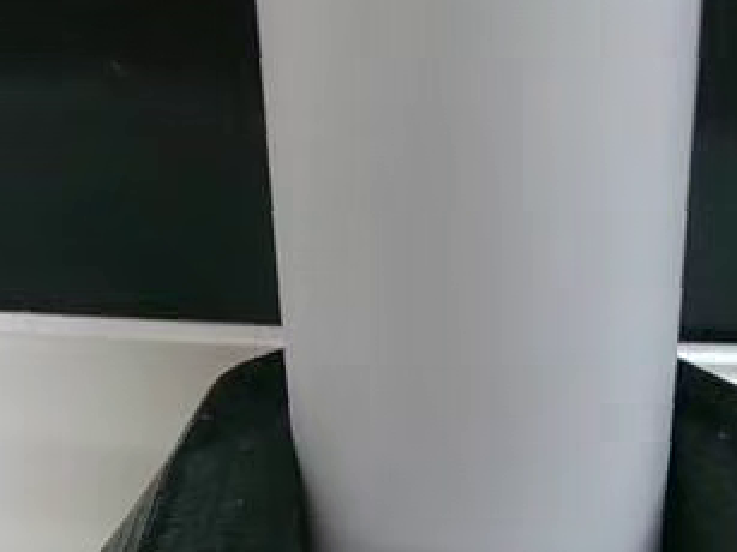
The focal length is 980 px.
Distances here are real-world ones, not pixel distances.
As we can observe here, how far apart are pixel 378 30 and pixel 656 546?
1.70 inches

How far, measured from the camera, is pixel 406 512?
0.220ft

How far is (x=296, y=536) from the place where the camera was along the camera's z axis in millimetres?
69

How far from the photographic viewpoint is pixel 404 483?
0.067 meters

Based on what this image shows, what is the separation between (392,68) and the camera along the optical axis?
2.43 inches

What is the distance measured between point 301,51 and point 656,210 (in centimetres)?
2.6

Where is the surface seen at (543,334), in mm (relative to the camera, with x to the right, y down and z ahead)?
(12, 4, 63)

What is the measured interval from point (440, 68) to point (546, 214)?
0.011 metres

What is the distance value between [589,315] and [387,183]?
0.016 m

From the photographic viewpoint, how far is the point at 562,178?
0.062 meters

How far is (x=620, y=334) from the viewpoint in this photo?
6.5 cm

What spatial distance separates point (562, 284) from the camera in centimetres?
6.3

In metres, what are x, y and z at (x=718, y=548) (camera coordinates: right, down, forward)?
(0.024, 0.019, 0.066)

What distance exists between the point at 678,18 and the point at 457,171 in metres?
0.018

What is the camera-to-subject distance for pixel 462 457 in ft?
0.214

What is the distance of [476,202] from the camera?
0.203 feet

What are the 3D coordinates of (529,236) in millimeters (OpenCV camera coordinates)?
(10, -2, 62)

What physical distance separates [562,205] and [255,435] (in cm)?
2.9
